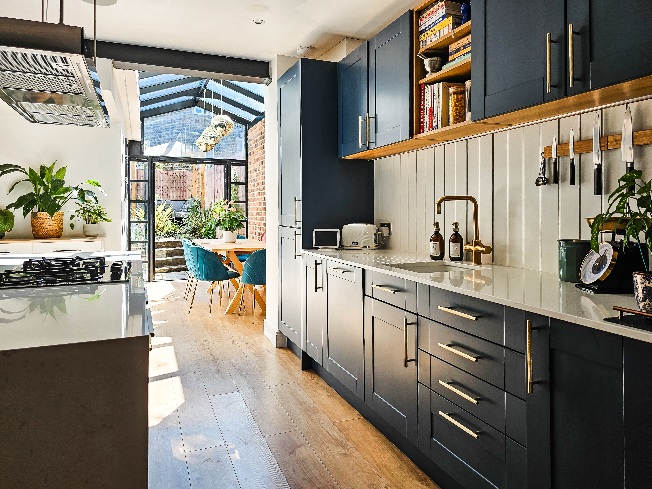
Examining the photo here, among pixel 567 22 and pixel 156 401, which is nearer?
pixel 567 22

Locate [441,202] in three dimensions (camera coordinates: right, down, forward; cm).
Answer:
(68, -25, 266)

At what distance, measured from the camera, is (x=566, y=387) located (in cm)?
126

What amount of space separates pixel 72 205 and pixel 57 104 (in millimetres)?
3290

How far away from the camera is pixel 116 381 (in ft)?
3.39

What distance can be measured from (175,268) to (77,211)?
3238 millimetres

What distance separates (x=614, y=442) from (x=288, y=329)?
2699 millimetres

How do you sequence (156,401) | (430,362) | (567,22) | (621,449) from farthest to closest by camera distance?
1. (156,401)
2. (430,362)
3. (567,22)
4. (621,449)

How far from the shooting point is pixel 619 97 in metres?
1.63

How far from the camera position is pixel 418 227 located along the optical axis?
298 centimetres

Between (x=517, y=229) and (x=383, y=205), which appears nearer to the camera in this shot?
(x=517, y=229)

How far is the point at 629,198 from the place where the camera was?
168 centimetres

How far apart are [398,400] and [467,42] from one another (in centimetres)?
173

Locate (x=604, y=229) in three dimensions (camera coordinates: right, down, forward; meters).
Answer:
(0.90, -0.05, 1.46)

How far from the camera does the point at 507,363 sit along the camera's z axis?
4.80 feet

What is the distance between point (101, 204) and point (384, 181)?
11.3ft

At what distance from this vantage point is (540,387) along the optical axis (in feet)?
4.38

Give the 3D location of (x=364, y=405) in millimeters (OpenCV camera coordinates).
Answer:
(214, 900, 2549)

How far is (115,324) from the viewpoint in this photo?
1.12 meters

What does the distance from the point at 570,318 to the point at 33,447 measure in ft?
4.33

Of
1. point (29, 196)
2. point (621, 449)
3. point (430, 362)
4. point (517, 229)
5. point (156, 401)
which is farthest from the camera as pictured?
point (29, 196)

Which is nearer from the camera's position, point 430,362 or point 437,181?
point 430,362

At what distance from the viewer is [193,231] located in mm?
8344
